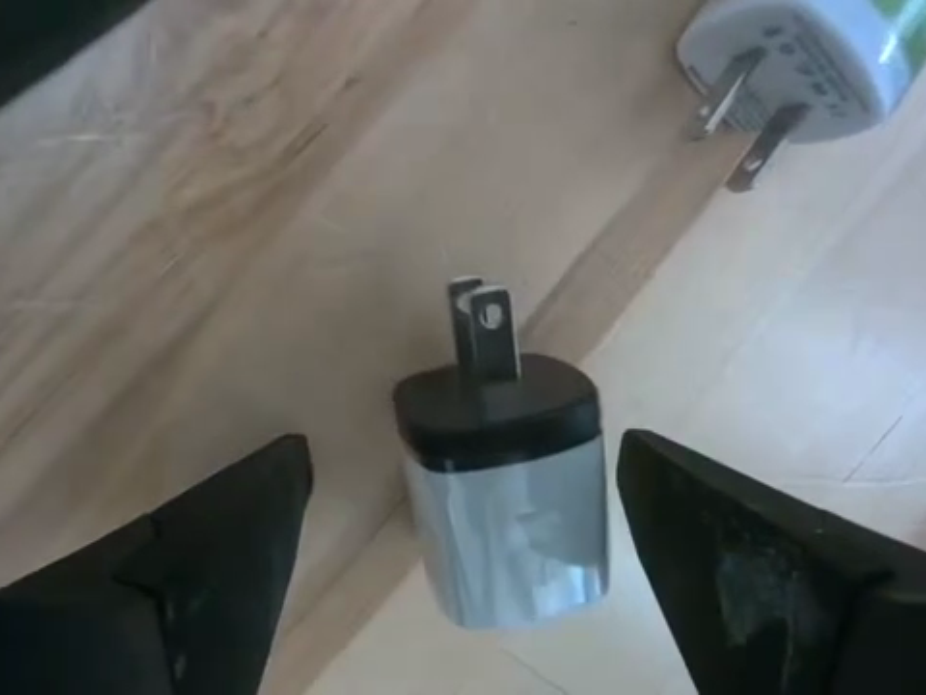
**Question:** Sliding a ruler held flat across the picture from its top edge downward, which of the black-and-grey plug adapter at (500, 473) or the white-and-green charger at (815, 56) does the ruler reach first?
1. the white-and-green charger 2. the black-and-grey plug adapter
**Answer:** 1

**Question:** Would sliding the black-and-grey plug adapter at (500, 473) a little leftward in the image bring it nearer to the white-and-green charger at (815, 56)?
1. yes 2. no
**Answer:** 2

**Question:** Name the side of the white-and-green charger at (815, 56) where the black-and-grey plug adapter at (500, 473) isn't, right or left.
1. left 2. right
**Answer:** 2

